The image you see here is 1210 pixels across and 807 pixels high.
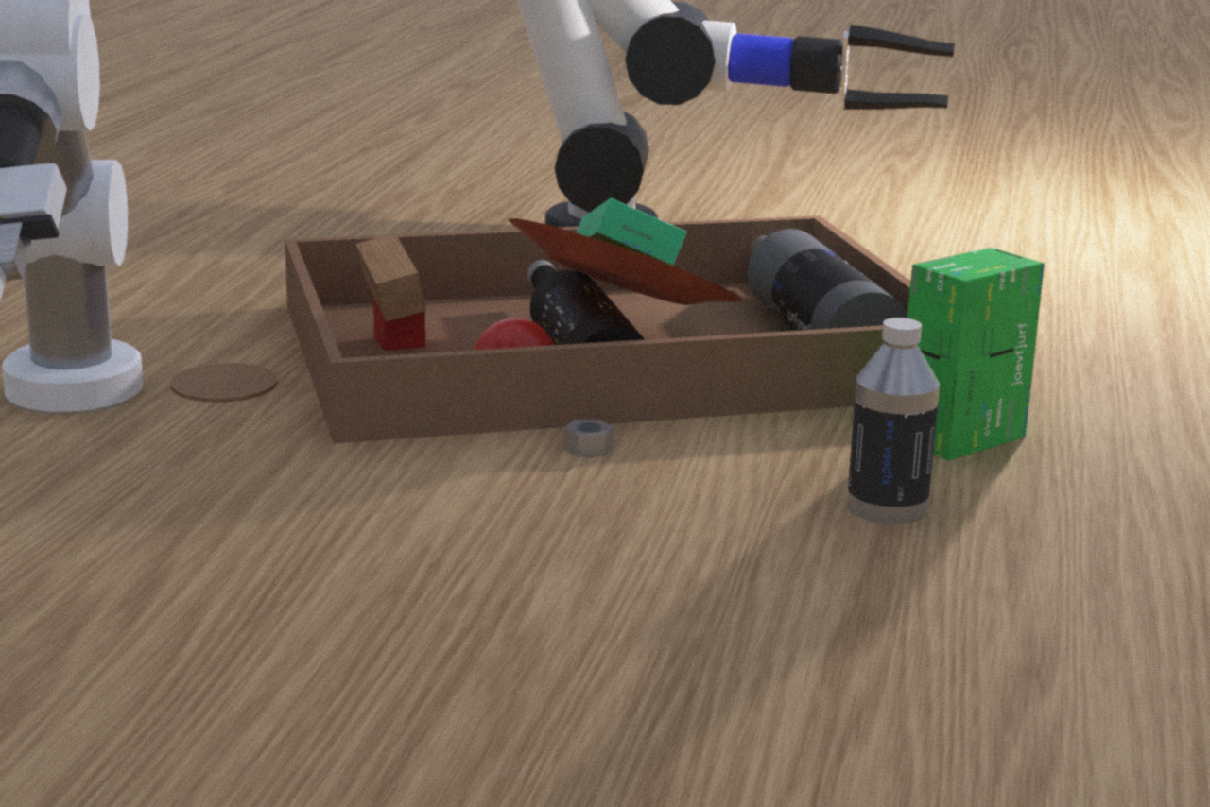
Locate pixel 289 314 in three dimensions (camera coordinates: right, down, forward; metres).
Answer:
(-0.332, -0.094, 2.003)

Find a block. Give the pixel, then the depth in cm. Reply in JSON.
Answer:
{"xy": [391, 277], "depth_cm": 184.1}

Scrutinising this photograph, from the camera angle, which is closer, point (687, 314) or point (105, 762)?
point (105, 762)

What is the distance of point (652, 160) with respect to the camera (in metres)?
2.711

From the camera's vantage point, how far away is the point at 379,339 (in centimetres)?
190.8

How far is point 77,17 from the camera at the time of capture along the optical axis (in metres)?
1.528

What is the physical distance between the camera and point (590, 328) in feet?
5.740

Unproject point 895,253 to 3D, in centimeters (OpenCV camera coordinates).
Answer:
(34.9, -18.0, 228.2)

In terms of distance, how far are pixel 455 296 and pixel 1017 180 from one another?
96.7cm

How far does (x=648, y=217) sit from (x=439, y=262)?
313mm

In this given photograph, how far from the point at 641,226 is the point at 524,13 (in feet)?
1.615

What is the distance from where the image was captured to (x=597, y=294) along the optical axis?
183.7 cm

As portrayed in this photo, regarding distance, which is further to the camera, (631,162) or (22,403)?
(631,162)

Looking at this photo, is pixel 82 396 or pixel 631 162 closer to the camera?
pixel 82 396

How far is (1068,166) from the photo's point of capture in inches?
107.70

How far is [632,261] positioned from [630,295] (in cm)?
34.0

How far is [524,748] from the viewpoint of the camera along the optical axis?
1192 mm

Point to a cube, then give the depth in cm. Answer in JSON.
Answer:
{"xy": [399, 331], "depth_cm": 189.0}

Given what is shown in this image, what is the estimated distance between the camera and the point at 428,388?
1.670 metres
